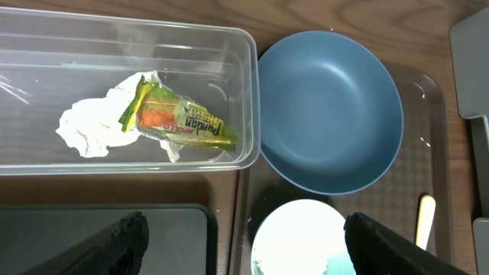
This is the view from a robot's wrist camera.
The remaining forward travel before the fingers are even with the dark-blue bowl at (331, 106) is 26cm.
To line up with the dark-blue bowl, the gripper must shift right.
With respect to the gripper tips, the lateral displacement of the brown tray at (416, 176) is 25cm right.
Measured along the approach axis, the fingertips are short of the brown tray by 23cm.
